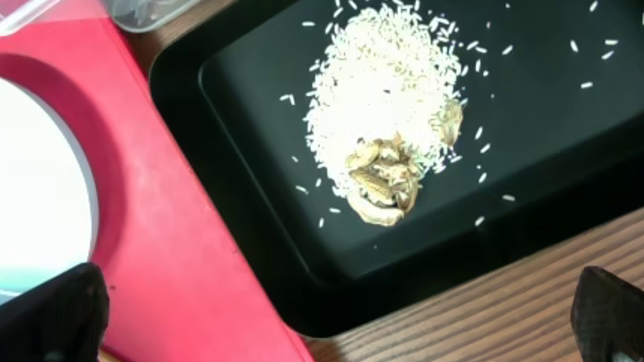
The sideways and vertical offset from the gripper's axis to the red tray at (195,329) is 10.0 cm left and 20.5 cm down.
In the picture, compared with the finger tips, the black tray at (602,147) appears higher.
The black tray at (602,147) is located 22.1 cm from the end effector's fingertips.
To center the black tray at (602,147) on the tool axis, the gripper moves 14.2 cm right and 5.7 cm down.
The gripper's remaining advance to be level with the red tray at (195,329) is 16.9 cm.
